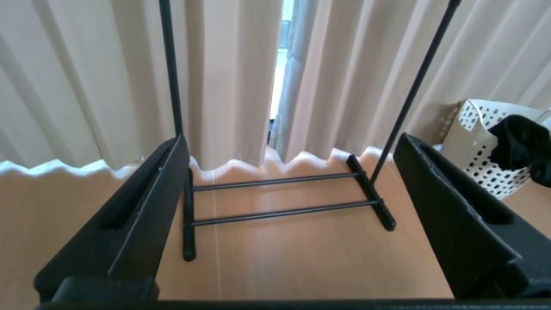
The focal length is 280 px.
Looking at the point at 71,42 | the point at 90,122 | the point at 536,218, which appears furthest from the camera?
the point at 536,218

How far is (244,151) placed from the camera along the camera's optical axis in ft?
3.972

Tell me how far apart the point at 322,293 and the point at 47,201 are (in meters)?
1.022

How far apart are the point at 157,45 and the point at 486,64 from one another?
4.166 ft

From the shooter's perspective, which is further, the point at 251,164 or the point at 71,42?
the point at 251,164

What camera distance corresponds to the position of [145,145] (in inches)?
44.62

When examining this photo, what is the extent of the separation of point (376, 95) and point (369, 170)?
1.220 ft

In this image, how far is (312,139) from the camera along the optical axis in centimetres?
126.2

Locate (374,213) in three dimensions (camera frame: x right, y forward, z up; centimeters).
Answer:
(40.8, 112.6, -23.9)

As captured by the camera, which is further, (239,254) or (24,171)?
(24,171)

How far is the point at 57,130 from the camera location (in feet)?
3.262

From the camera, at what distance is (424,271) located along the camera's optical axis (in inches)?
37.57

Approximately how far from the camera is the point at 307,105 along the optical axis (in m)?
1.124

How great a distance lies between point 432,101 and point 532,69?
0.428 meters

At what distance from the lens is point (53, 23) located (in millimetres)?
763

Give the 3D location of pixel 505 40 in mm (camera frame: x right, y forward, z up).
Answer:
(907, 1090, 445)

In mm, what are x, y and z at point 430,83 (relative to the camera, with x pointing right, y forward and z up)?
(639, 1141, 286)

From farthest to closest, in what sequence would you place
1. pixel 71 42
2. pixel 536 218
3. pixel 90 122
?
pixel 536 218
pixel 90 122
pixel 71 42

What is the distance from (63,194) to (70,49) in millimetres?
558

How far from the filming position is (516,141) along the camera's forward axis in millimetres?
974

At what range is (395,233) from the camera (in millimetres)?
1064

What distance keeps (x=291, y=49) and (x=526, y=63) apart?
103.5cm

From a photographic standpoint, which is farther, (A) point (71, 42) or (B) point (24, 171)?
(B) point (24, 171)
